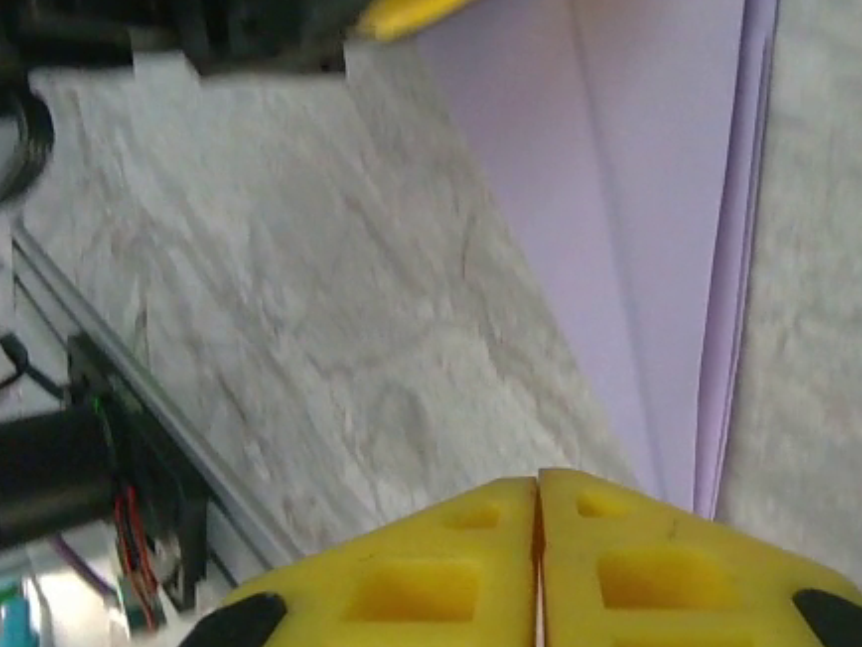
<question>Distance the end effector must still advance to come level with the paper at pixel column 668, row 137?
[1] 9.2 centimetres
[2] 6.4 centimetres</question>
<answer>[2]</answer>
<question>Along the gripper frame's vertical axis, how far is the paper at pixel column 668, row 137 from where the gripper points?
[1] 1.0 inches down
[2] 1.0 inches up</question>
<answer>[2]</answer>
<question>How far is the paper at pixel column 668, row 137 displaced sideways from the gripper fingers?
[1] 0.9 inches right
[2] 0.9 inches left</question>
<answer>[1]</answer>
